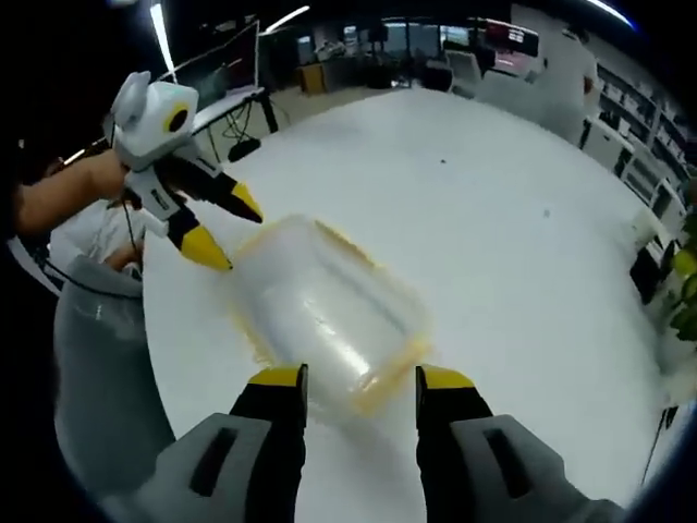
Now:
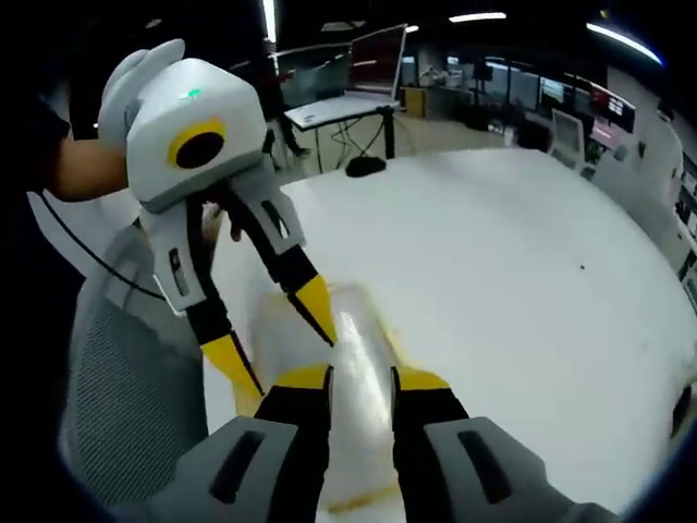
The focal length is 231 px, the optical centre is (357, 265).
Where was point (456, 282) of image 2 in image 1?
[305, 205]
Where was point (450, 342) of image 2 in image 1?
[298, 246]
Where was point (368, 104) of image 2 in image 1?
[241, 97]
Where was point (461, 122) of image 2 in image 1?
[362, 86]
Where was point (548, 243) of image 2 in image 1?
[404, 153]
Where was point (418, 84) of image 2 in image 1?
[317, 60]
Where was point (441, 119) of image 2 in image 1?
[342, 88]
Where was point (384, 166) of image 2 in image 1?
[260, 143]
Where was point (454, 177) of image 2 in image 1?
[319, 131]
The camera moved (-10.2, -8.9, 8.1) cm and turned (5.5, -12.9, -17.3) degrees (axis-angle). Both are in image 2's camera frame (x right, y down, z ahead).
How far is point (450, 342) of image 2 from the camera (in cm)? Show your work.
In image 1: (298, 246)
Lens distortion: too large to triangulate
Depth by eye ≈ 21.9 cm
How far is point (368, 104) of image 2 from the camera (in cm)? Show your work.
In image 1: (241, 97)
Lens distortion: too large to triangulate
Depth by eye ≈ 51.6 cm
